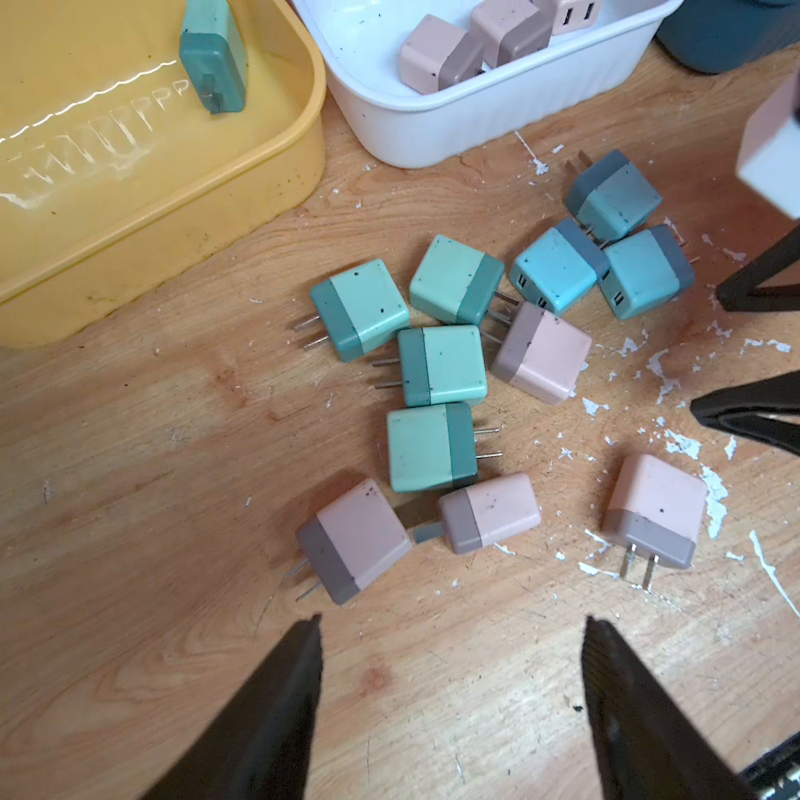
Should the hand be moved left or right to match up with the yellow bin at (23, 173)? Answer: Left.
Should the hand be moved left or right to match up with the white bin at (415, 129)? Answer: Left.
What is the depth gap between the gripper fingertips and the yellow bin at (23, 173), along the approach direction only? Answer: Still 24.3 cm.
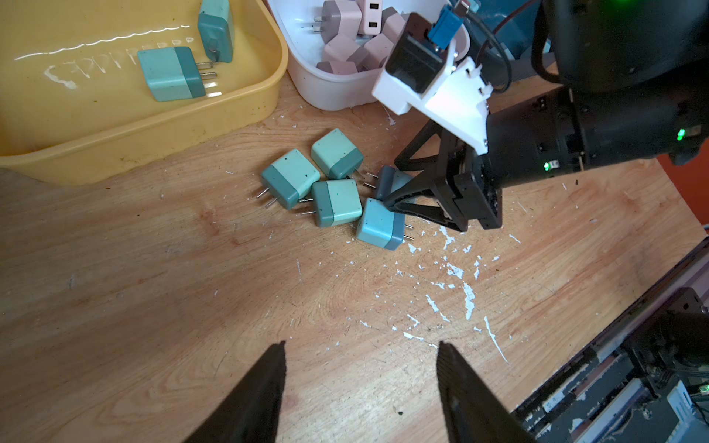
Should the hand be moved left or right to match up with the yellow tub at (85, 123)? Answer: Left.
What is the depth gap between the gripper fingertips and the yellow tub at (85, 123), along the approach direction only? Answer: Still 17.7 cm.
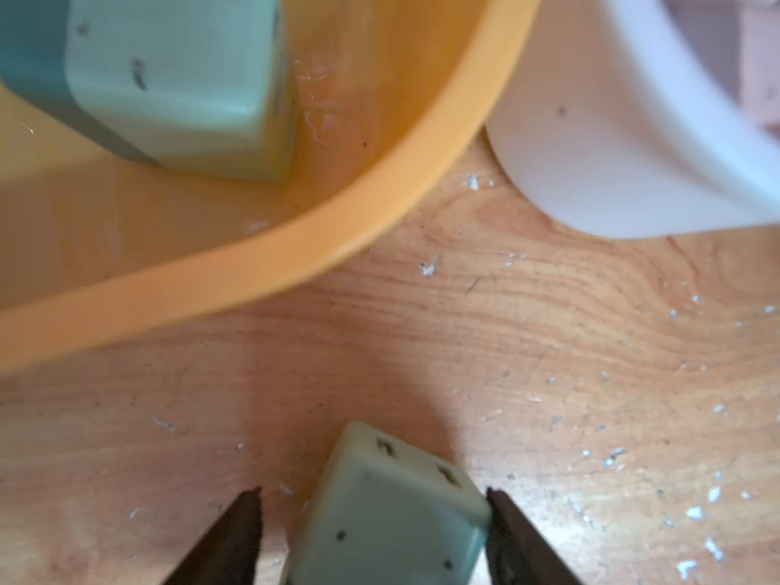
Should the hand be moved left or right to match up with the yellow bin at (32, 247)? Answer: Left.
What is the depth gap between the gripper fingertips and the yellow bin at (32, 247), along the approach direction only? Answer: Still 3.0 cm.
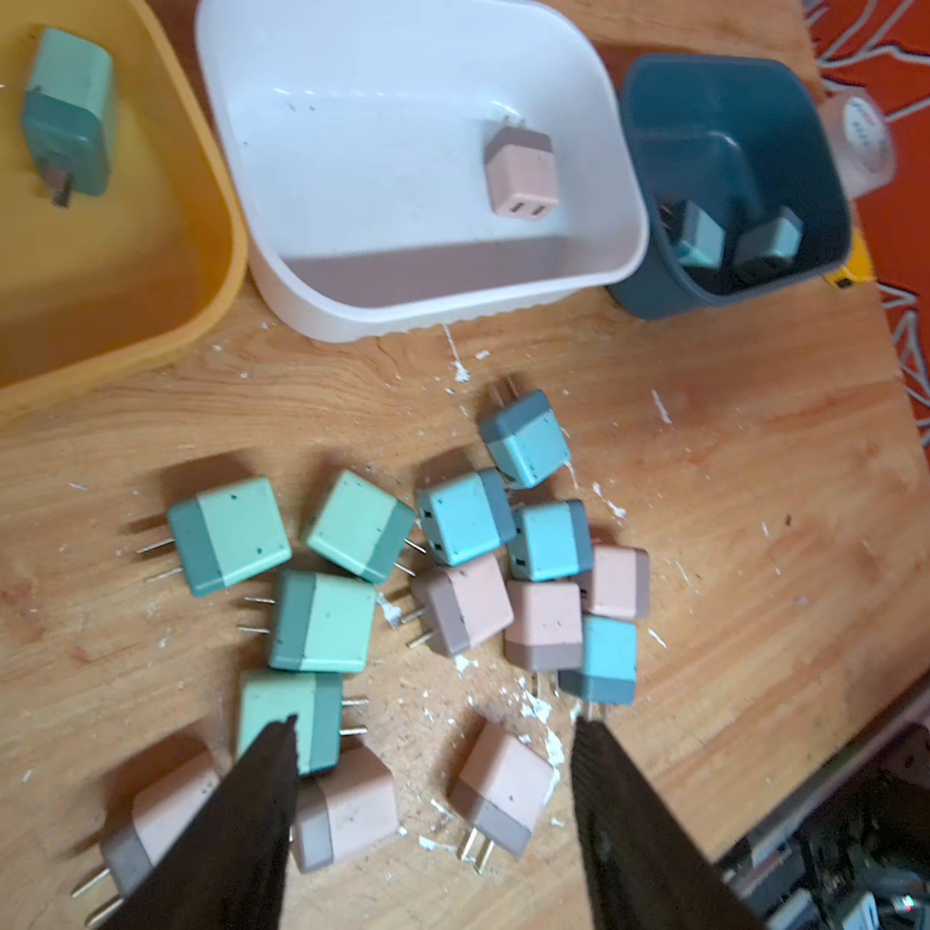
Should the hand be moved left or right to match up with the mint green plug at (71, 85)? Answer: Left.
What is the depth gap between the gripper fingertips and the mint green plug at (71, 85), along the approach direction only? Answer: Still 19.4 cm.
